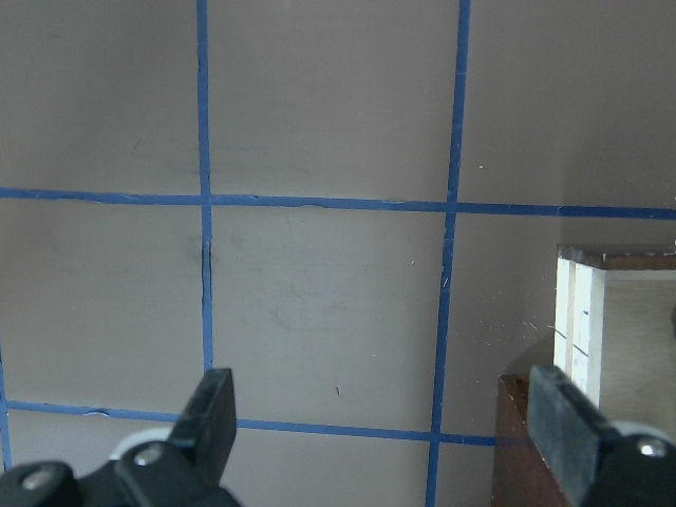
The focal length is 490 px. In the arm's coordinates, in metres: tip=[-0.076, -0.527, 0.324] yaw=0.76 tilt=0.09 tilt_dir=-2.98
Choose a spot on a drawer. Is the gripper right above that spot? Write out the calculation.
Drawer: pixel (623, 317)
Where the gripper would land: (389, 239)
Error right in the picture ≈ 0.167 m
Error up in the picture ≈ -0.040 m
Picture right, in the arm's axes = (cos(yaw), sin(yaw)) = (cos(0.76), sin(0.76)) = (0.725, 0.689)
Picture up, in the arm's axes = (-sin(yaw), cos(yaw)) = (-0.689, 0.725)
Move = error right × picture right + error up × picture up = 0.167 × (0.725, 0.689) + (-0.040) × (-0.689, 0.725) = (0.149, 0.086) m
Goal = tip + move = (-0.076, -0.527) + (0.149, 0.086) = (0.073, -0.441) m
Distance to move = √(0.149² + 0.086²) = 0.172 m
Lined up (within 0.02 m)? 0.172 ≥ 0.02, so no
